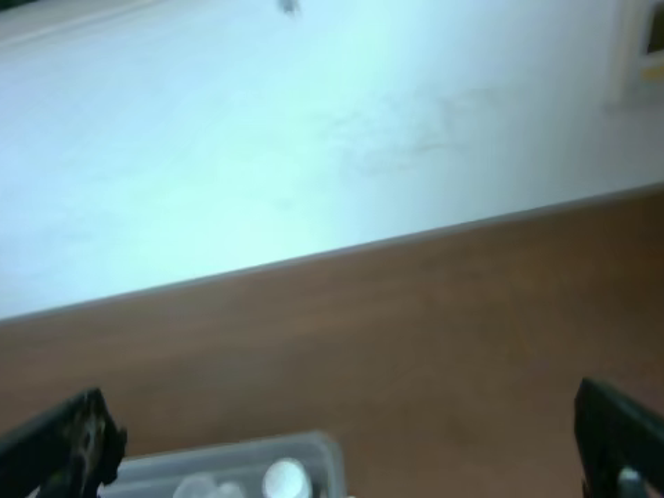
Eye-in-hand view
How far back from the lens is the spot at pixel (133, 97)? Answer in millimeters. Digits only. 522
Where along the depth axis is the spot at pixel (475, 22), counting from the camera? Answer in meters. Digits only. 0.484
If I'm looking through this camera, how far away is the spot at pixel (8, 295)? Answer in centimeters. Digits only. 69.6
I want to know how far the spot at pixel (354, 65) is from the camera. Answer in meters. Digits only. 0.508
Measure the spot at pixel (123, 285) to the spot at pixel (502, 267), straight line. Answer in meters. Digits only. 0.557
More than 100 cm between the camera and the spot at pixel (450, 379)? No.
